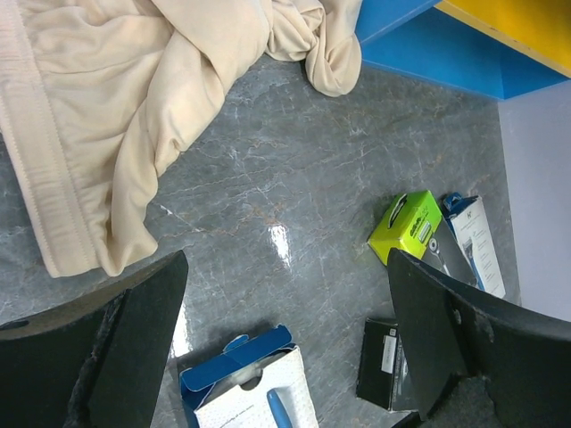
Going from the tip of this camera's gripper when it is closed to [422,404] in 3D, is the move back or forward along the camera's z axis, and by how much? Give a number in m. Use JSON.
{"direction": "back", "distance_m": 0.037}

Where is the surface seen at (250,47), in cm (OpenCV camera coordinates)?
(-3.7, -15.4, 32.0)

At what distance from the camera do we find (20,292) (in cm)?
24.3

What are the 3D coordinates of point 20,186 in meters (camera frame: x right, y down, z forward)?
(-0.193, -0.020, 0.246)

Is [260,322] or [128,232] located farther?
[260,322]

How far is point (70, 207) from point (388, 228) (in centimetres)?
34.9

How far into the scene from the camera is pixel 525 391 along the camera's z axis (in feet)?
0.208

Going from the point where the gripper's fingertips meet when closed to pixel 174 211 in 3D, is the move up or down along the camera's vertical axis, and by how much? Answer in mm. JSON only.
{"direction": "up", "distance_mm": 22}

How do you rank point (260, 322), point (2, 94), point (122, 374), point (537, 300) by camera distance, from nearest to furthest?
point (122, 374)
point (2, 94)
point (260, 322)
point (537, 300)

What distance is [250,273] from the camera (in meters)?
0.355

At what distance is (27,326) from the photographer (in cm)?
7.4

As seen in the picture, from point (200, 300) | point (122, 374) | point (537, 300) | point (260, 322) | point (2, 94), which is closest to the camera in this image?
point (122, 374)

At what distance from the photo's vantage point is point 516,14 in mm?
466

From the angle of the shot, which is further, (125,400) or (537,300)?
(537,300)

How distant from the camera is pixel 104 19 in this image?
273mm

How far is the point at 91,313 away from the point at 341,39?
392 mm

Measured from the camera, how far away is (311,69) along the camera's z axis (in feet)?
1.299

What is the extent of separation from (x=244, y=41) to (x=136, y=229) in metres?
0.189

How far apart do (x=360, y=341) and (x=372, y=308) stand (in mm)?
47

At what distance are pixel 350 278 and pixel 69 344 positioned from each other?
39.2cm

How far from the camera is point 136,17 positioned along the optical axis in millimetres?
288

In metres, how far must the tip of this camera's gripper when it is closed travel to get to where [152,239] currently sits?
0.156

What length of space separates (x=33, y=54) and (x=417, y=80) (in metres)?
0.520

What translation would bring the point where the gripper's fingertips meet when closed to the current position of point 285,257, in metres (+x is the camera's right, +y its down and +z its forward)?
(-0.004, 0.027, 0.234)

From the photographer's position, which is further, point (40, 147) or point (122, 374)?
point (40, 147)

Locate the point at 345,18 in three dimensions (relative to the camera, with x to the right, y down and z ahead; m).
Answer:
(0.061, -0.217, 0.382)

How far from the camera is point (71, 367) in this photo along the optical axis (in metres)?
0.072
